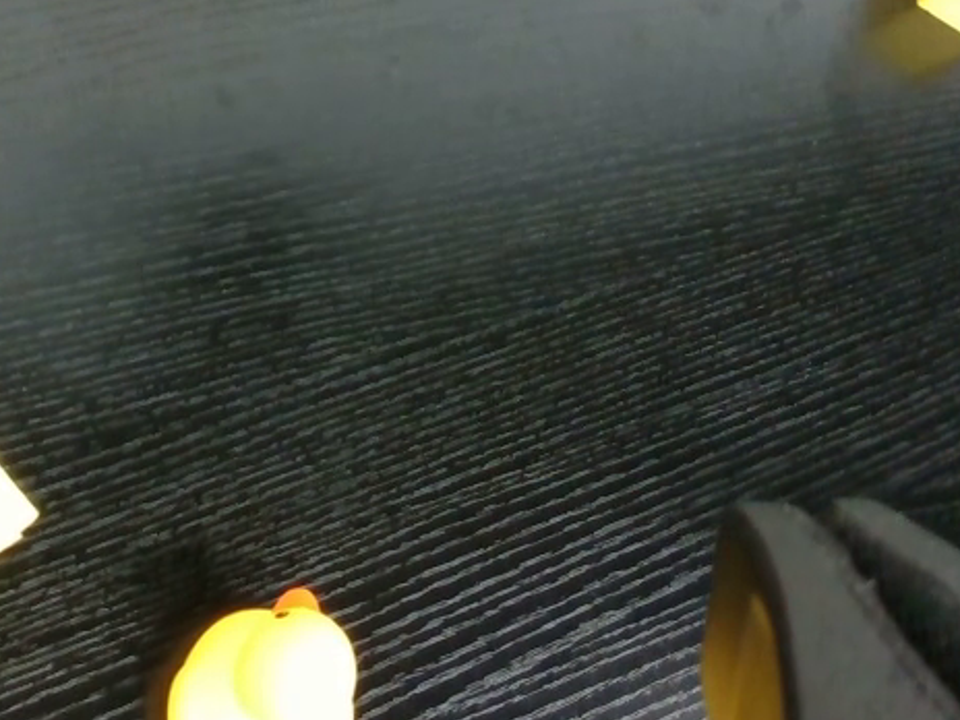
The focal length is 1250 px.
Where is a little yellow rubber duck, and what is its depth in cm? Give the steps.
Position in the image: (265, 681)
Edge pixels: (178, 674), (356, 674)
Span in pixels = 356 - 178 = 178 px
True span ≈ 4.4 cm
Depth = focal length * true span / span in pixels = 1250 * 4.4 / 178 = 30.9 cm
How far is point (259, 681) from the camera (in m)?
0.296
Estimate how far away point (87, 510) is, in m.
0.328
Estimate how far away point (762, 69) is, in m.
0.490
